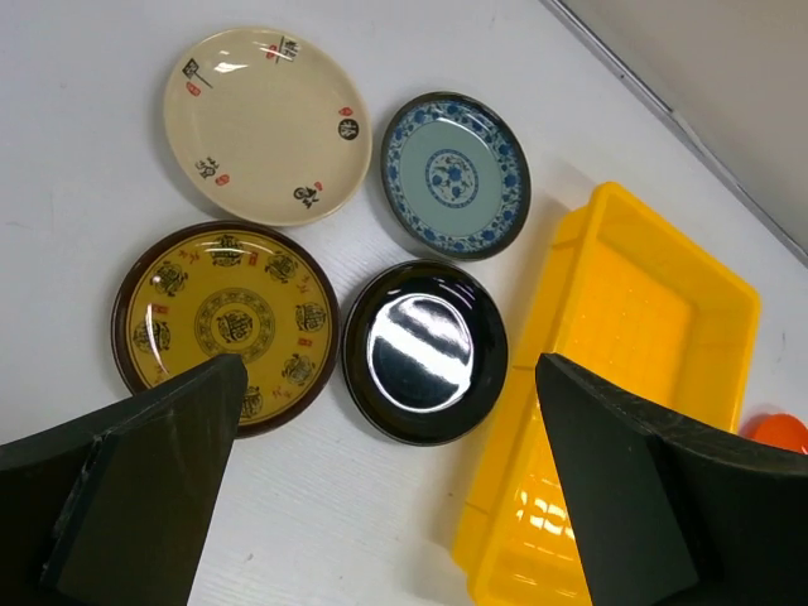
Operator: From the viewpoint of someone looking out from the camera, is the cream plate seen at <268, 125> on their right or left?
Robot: left
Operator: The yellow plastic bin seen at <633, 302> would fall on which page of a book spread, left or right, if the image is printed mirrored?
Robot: left
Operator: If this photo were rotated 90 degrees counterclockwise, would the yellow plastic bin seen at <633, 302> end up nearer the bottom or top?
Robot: top
